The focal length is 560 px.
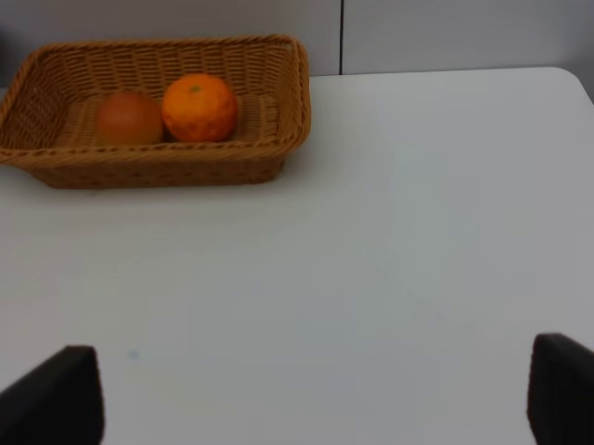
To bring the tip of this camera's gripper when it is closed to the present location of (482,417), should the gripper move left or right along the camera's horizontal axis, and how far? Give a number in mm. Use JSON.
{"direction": "right", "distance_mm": 121}

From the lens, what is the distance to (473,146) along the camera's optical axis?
575mm

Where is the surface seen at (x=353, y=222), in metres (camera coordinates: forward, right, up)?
(0.510, 0.052, 0.004)

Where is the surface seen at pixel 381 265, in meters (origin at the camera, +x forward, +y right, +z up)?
(0.473, 0.073, -0.033)

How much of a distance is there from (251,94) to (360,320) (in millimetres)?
320

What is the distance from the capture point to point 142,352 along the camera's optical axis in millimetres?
427

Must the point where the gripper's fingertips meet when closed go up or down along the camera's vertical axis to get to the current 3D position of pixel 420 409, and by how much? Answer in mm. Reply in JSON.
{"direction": "down", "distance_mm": 95}

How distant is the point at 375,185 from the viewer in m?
0.542

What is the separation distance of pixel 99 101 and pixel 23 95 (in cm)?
9.1

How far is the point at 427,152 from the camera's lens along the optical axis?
1.879 ft

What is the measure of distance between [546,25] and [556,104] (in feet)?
0.304

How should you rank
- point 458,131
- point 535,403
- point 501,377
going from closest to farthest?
point 535,403, point 501,377, point 458,131

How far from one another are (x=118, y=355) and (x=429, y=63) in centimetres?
47.7

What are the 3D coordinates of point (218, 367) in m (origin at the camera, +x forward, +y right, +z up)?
(0.415, -0.057, -0.104)

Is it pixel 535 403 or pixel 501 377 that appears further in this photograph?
pixel 501 377

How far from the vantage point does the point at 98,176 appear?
1.724 feet

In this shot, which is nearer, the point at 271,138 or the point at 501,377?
the point at 501,377

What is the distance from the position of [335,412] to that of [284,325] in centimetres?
7.9

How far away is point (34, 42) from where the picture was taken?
2.108 ft

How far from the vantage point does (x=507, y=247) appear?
1.578 ft

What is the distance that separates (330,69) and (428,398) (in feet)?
1.375

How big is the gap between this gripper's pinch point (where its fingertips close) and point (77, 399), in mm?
48

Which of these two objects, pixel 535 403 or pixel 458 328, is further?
pixel 458 328

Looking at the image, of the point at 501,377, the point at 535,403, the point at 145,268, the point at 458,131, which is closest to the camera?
the point at 535,403

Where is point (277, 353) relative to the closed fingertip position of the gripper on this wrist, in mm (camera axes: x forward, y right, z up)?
(301, -19, -65)

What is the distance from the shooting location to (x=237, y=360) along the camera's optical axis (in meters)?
0.418

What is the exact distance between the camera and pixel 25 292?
47.2 centimetres
